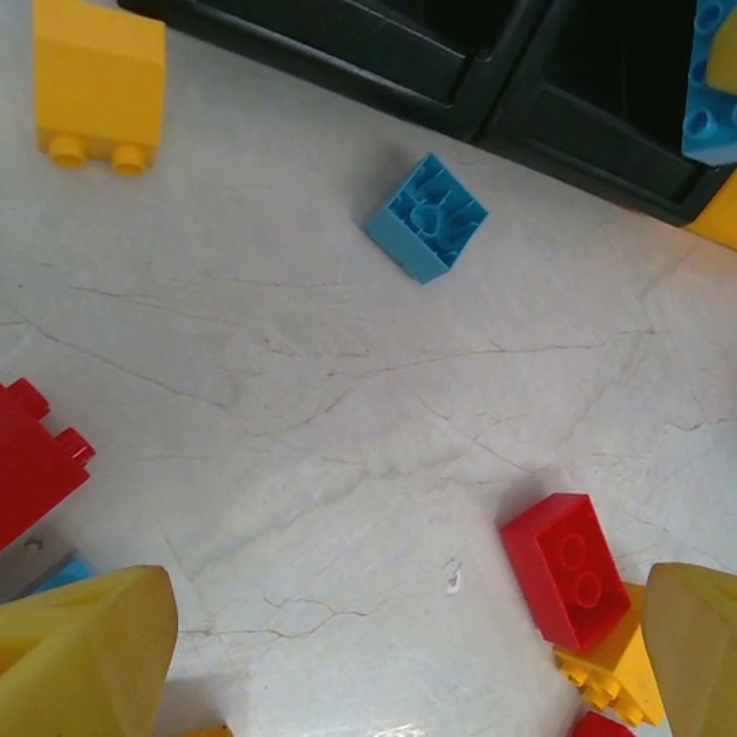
Which way, right or left in the camera's view, would the red brick seen at 571,559 move if kicked on the side turned away from the yellow brick seen at 102,77? Answer: Left
A graduated filter darkens the photo progressively toward its top edge. Which of the red brick seen at 571,559 or the upside-down blue brick seen at 429,215 gets darkened more? Answer: The upside-down blue brick
Would it be wrong to say the gripper is to the left of the yellow brick seen at 102,77 in the wrist camera image? Answer: Yes
If the photo is cropped starting at the upper edge, would the upside-down blue brick seen at 429,215 be removed before the red brick seen at 571,559? Answer: Yes
From the camera's view, would pushing the red brick seen at 571,559 on its left side make it slide toward the upside-down blue brick seen at 429,215? Answer: No
